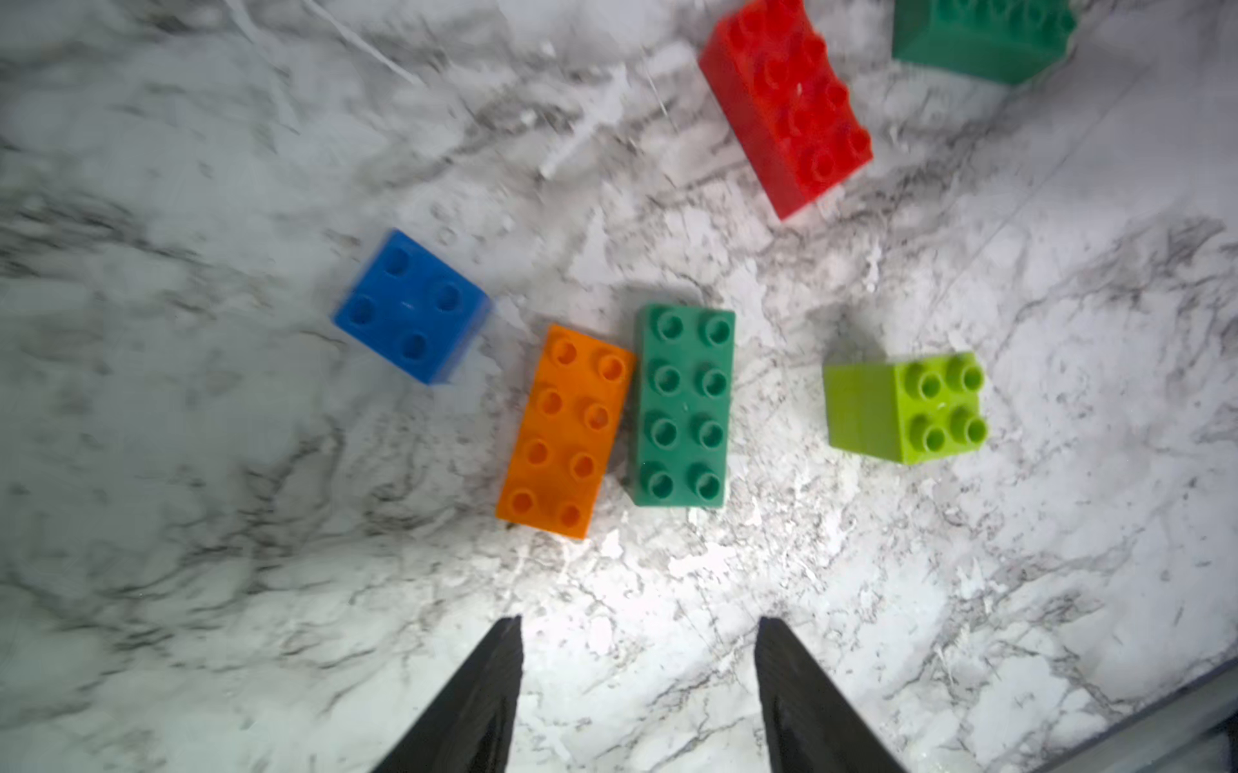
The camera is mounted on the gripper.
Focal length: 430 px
**Question:** For someone facing the lens head-on, which arm, right or left, could reach the lime brick at (x=900, y=409) without crossing their body?
**Answer:** Left

**Question:** Which direction, left or right, in the image should the lime brick at (x=900, y=409) be carried to place it onto the orange brick at (x=574, y=409)?
**Answer:** Left

**Question:** Would the blue brick at (x=414, y=310) sit on the left once the photo is rotated through 180 degrees?
**Answer:** No

**Question:** Suppose the blue brick at (x=414, y=310) gets nudged to the right in the picture; would it end up more centred?
**Answer:** Yes

